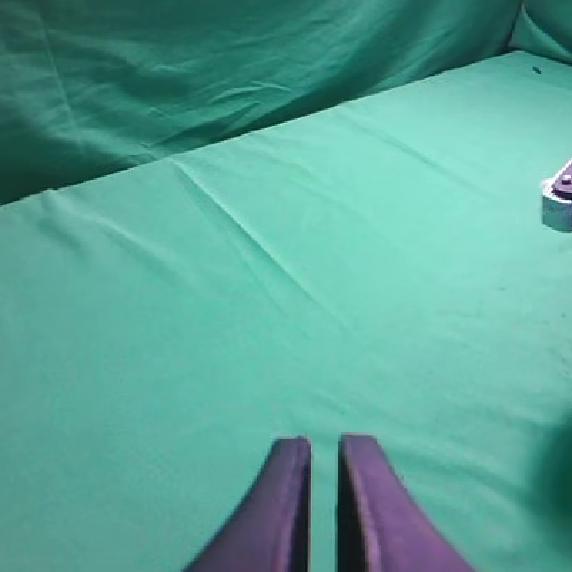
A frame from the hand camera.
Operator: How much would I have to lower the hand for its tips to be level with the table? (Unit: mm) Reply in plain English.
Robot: The fingertips are 267 millimetres off the table.
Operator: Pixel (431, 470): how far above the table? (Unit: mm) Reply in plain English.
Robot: Relative to the table, the height of pixel (431, 470) is 0 millimetres.
